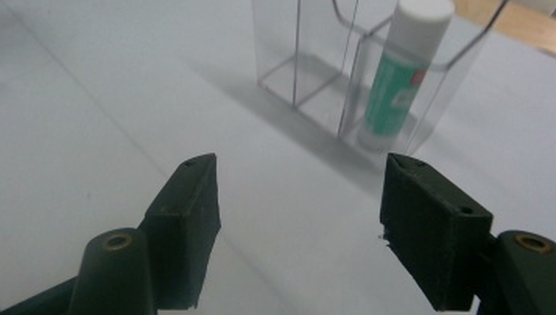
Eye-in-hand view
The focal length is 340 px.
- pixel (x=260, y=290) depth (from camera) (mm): 177
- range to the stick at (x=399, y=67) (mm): 166
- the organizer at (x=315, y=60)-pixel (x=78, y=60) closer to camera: organizer at (x=315, y=60)
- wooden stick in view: No
